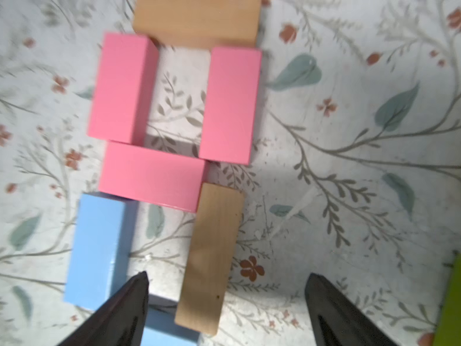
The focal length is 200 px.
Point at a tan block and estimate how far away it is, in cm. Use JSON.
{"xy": [221, 201], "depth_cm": 10.8}
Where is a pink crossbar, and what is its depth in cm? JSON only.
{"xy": [129, 54], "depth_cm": 11.7}
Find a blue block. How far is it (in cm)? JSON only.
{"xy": [106, 221], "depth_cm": 11.5}
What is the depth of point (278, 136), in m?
0.12
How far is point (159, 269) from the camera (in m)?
0.13
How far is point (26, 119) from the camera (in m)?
0.14
